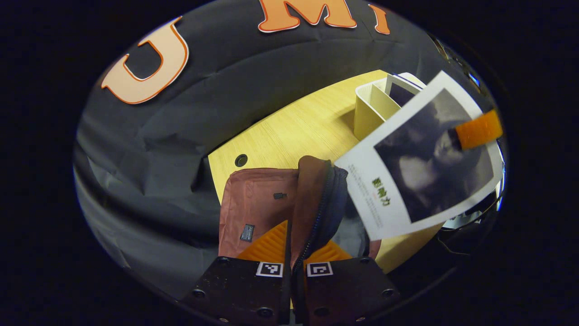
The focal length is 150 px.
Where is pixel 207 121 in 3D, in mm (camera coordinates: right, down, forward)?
(-278, -172, 416)

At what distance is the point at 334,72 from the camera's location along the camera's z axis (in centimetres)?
47.9

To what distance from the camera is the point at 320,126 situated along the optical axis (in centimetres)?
50.3

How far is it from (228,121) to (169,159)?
11.75 inches

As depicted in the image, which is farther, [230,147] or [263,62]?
[230,147]

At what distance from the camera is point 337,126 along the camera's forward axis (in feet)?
1.594

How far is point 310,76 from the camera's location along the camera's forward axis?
0.452 m

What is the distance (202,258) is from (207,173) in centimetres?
40.8

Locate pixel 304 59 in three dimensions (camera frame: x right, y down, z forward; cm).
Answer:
(5.2, -40.0, 35.7)

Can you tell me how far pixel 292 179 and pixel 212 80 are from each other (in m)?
0.378

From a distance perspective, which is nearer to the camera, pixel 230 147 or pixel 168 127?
pixel 168 127

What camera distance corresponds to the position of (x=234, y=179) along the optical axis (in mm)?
365

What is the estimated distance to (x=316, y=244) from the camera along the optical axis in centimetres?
9.6

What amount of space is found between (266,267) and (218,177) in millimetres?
528

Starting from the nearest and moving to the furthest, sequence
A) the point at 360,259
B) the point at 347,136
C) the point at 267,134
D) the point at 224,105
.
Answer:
1. the point at 360,259
2. the point at 224,105
3. the point at 347,136
4. the point at 267,134

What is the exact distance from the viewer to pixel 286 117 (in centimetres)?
56.4

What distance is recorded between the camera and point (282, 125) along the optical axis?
0.550 metres
